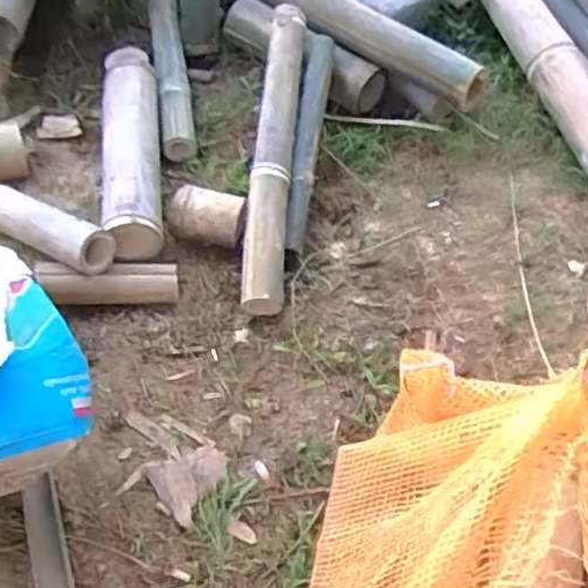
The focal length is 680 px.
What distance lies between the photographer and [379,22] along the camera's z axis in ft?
3.60

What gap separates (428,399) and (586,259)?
1.859 ft

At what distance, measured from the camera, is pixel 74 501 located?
79.0cm

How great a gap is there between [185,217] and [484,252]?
44.7 cm

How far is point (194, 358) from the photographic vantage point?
90.7 centimetres

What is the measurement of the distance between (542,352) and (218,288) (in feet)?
1.49

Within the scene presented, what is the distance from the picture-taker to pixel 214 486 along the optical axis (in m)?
0.81

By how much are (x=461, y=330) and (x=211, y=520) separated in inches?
16.38

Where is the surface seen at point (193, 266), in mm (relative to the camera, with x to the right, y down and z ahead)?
(-146, -40, 988)

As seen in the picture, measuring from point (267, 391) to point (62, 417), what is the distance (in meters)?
0.27

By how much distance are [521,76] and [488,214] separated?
1.022ft

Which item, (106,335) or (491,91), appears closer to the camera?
(106,335)

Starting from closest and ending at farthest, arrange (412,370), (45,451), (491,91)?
1. (412,370)
2. (45,451)
3. (491,91)

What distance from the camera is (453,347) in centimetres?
90.9

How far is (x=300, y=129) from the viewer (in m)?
1.06

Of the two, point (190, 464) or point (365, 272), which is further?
point (365, 272)

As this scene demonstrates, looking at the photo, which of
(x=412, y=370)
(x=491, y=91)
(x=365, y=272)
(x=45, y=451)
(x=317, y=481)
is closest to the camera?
(x=412, y=370)

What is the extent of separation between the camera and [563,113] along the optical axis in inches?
40.98

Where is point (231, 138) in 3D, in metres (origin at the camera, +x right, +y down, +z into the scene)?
(-0.104, -0.261, 1.136)

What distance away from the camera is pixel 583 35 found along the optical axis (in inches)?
45.03

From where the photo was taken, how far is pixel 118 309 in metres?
0.93

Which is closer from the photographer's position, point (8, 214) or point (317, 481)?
point (317, 481)

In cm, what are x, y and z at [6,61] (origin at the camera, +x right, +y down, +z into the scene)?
(-46.0, -37.1, 109.1)
